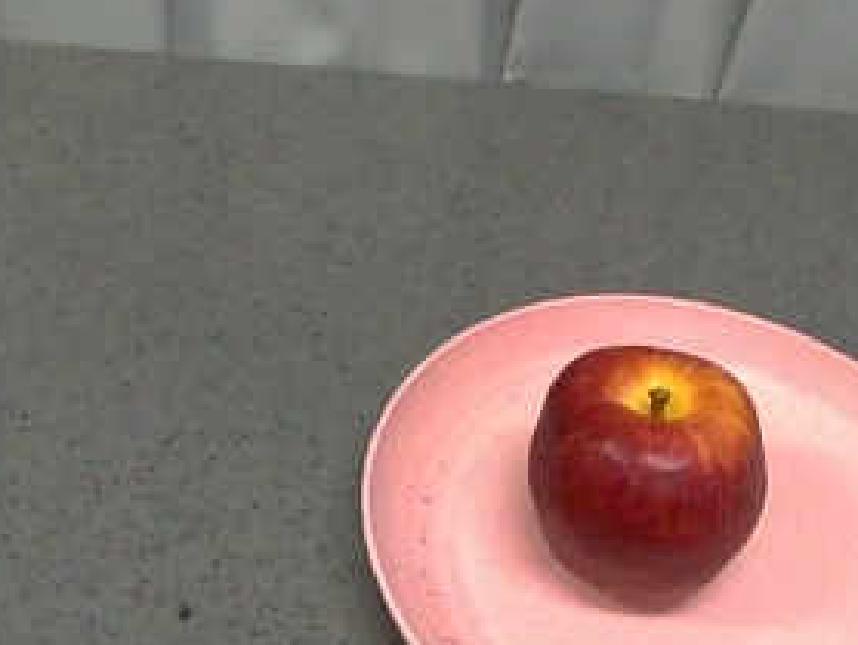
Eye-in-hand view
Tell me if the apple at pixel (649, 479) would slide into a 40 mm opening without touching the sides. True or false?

false

